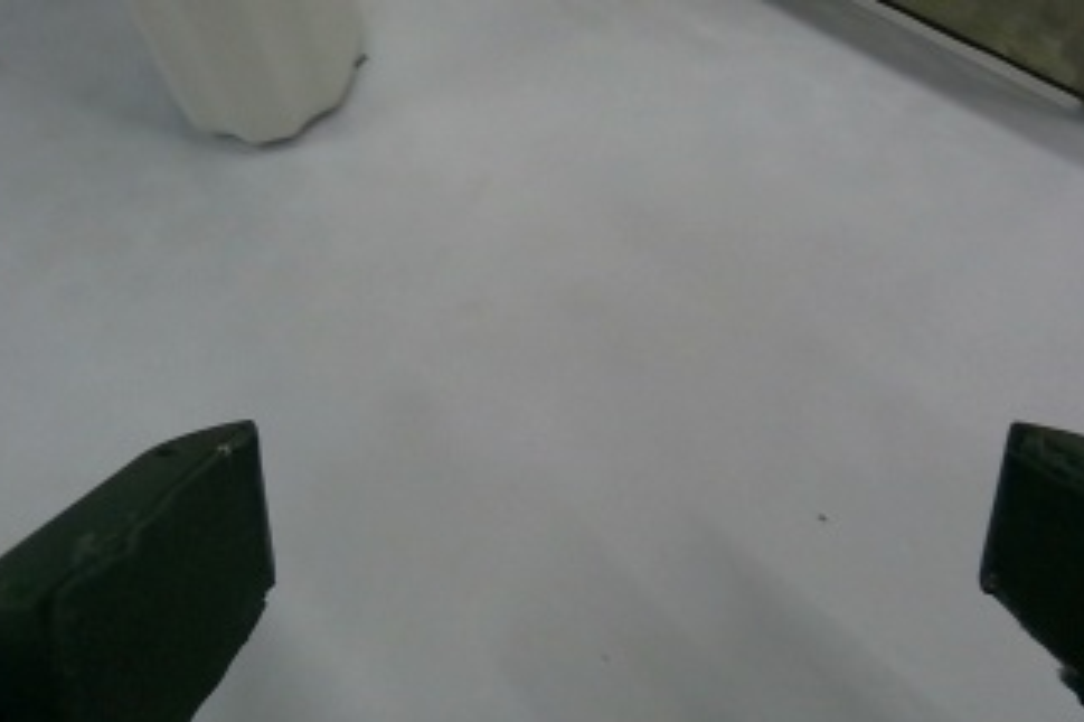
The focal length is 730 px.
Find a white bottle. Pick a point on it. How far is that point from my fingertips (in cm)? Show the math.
Where the fingertips would meet: at (617, 444), depth ~ 11.2 cm
White bottle: at (256, 58), depth ~ 17.5 cm
Forward = object depth - fingertip depth = 17.5 - 11.2 = 6.3 cm
Right of the fingertips ~ -8.2 cm
Down from the fingertips ~ -8.9 cm
Total distance = sqrt(forward**2 + right**2 + down**2) = sqrt(6.3**2 + (-8.2)**2 + (-8.9)**2) = 13.6 cm
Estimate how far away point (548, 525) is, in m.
0.141
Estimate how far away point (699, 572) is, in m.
0.135
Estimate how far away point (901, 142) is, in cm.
18.8
